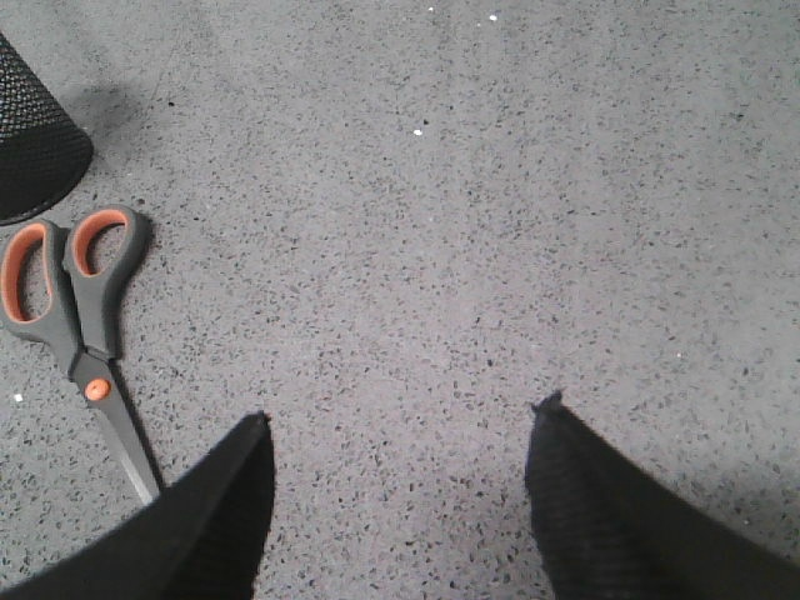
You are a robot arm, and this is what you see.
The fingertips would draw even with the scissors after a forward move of 17.1 centimeters.
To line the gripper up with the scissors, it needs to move 15.4 centimeters left.
